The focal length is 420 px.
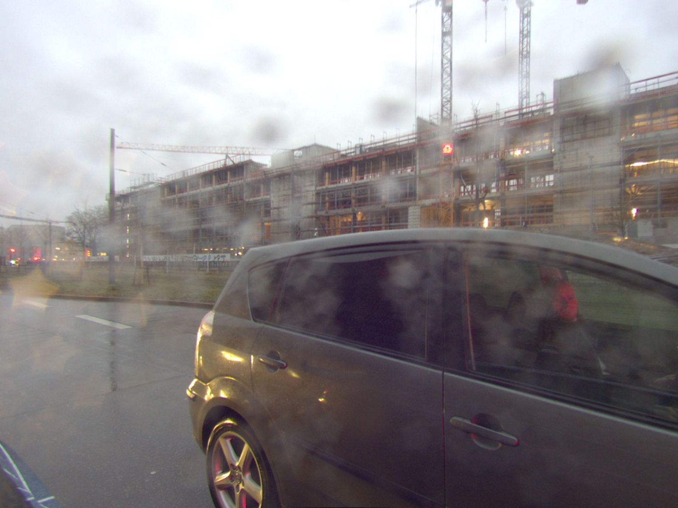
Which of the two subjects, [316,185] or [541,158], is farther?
[316,185]

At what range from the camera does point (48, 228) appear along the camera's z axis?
3806 centimetres

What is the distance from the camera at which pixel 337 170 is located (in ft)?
212

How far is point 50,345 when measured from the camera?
7392mm

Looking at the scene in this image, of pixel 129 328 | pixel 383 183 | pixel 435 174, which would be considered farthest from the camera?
pixel 383 183

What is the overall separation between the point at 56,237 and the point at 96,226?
10.1 metres

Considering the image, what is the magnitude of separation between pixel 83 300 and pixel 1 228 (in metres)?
48.1

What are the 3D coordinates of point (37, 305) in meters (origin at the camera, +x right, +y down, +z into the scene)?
(-9.77, 1.63, 13.90)

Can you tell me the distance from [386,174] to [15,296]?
45516 mm

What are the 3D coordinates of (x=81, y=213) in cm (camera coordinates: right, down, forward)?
(-1805, -275, 3009)

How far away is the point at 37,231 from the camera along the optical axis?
121 feet

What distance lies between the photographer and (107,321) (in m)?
10.1

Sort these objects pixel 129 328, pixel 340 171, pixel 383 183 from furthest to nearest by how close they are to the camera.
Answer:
pixel 340 171 > pixel 383 183 > pixel 129 328

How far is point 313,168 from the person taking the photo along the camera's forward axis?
2570 inches

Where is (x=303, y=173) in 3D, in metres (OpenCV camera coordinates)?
(-5.52, -12.37, 67.13)

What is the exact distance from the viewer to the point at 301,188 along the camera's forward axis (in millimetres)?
68320

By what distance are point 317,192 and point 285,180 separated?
28.7 ft

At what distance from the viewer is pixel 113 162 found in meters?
27.5

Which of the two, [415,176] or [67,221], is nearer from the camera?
[67,221]

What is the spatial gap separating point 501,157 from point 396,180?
4559 centimetres

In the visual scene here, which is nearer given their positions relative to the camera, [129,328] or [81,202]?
[129,328]

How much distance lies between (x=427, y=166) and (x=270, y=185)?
34.5 metres

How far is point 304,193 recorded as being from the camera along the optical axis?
6775 centimetres
